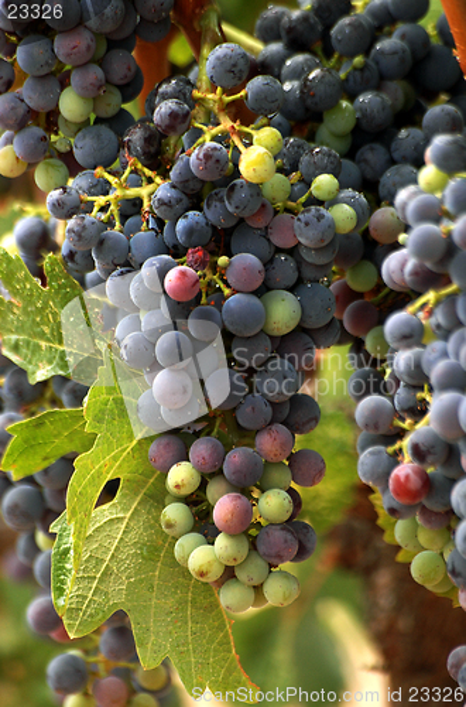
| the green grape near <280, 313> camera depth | 0.300 metres |
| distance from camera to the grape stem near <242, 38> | 0.367 metres |
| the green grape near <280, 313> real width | 0.014 metres |
